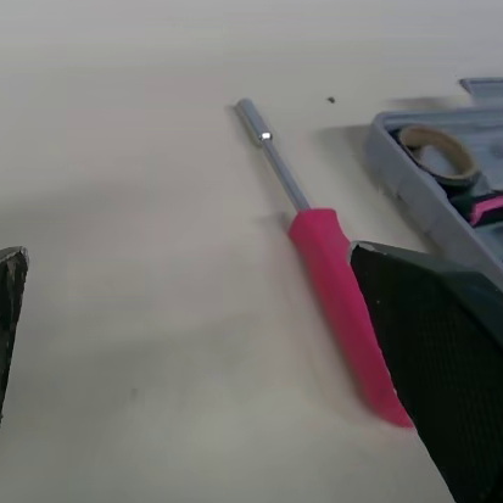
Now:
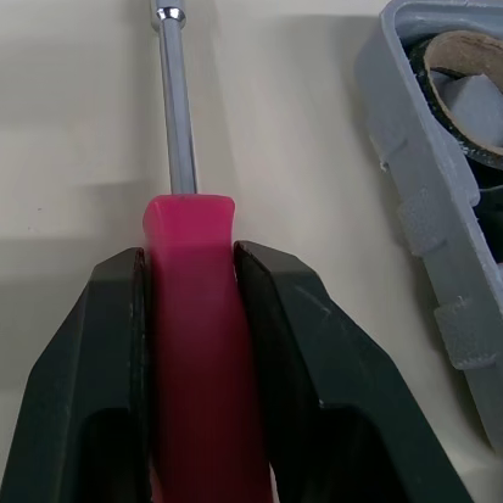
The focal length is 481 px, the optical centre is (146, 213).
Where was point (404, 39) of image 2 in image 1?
[389, 132]
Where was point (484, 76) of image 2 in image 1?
[430, 145]
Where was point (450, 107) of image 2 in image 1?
[419, 161]
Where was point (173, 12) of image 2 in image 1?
[266, 135]
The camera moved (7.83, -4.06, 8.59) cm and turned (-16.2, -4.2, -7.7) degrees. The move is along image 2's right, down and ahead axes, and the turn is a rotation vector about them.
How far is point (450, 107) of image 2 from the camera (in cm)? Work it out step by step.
Match in image 1: (419, 161)
Lens distortion: small
Without the rotation = (419, 161) rotated by (16.2, 4.2, 7.7) degrees = (503, 55)
Disparity in x = 503 - 450 = 53 px
Pixels from centre = 503 - 146 = 357 px
Depth = (focal length * move right - pixels from centre * move ahead) / disparity = (481 * 7.83 - 357 * 8.59) / 53 = (3766.23 - 3066.63) / 53 = 699.6 / 53 = 13.2 cm
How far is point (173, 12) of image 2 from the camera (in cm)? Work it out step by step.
Match in image 1: (266, 135)
Lens distortion: small
Without the rotation = (266, 135) rotated by (16.2, 4.2, 7.7) degrees = (337, 3)
Disparity in x = 337 - 173 = 164 px
Pixels from centre = 337 - 146 = 191 px
Depth = (focal length * move right - pixels from centre * move ahead) / disparity = (481 * 7.83 - 191 * 8.59) / 164 = (3766.23 - 1640.69) / 164 = 2125.54 / 164 = 13.0 cm
